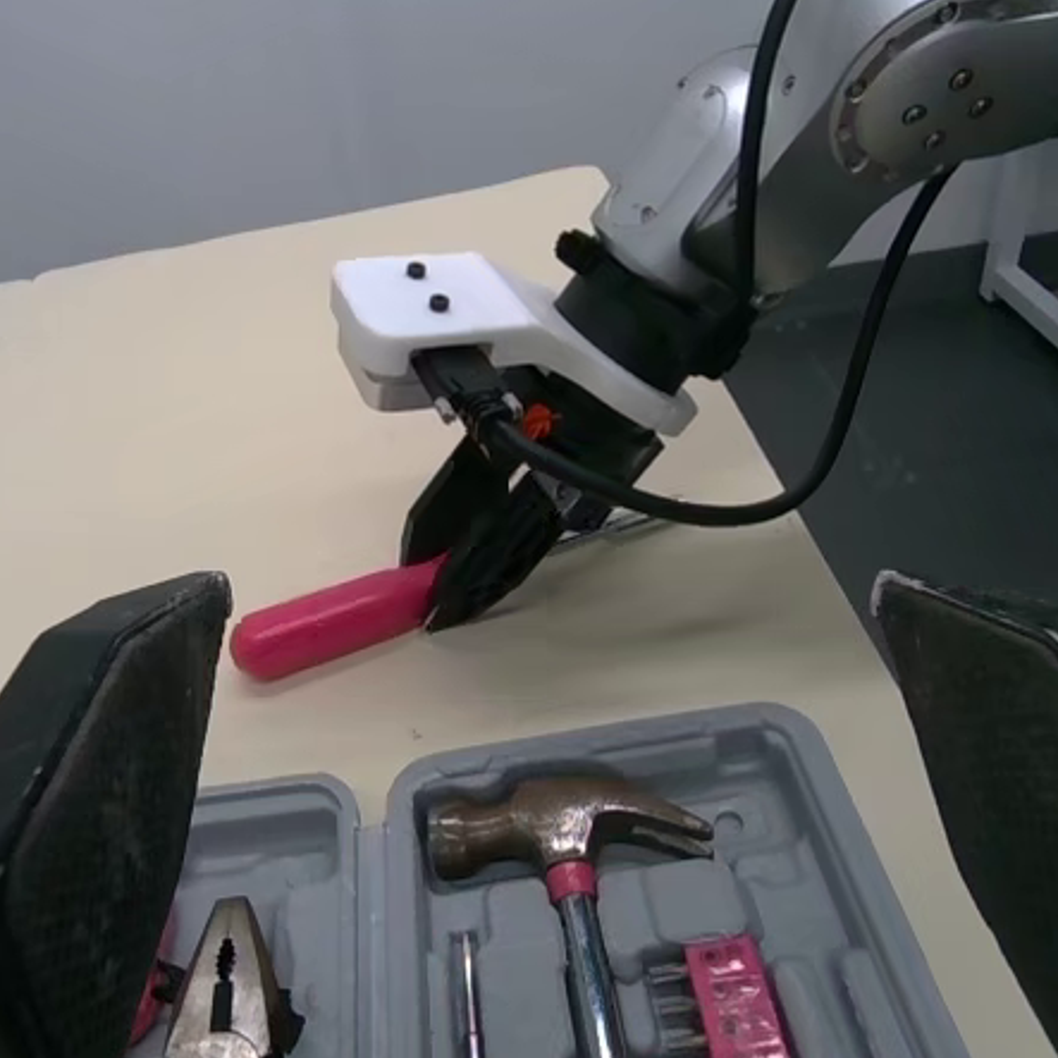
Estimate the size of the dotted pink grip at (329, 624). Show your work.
Real span ≈ 7.0 cm
Endpoints: (231, 657), (431, 591)
Span in the image = √((431 − 231)² + (657 − 591)²) = 211 px
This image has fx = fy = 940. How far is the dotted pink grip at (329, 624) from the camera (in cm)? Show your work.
Distance = focal length × real span / span in the image = 940 × 7.0 / 211 = 31.2 cm
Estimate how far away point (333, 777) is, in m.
0.265
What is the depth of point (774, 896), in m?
0.229
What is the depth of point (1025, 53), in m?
0.212
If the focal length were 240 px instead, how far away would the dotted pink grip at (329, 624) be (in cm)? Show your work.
Distance = focal length × real span / span in the image = 240 × 7.0 / 211 = 8.0 cm
